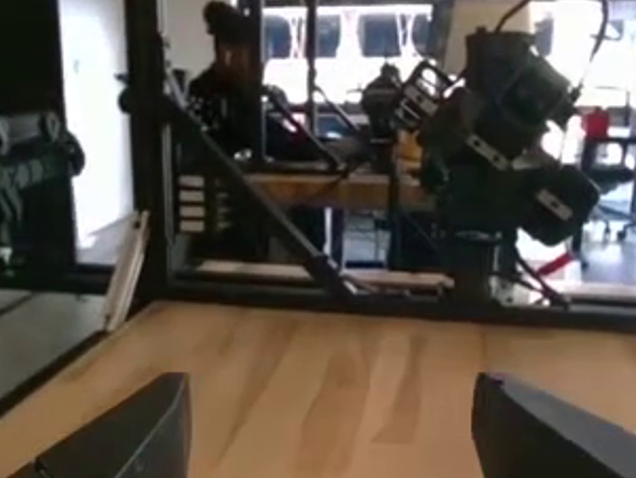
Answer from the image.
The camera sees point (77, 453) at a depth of 7.4 centimeters.
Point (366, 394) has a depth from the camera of 57.3 centimeters.
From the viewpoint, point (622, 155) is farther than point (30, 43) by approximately 100.4 centimeters.
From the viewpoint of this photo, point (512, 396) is 9.5 centimeters away.
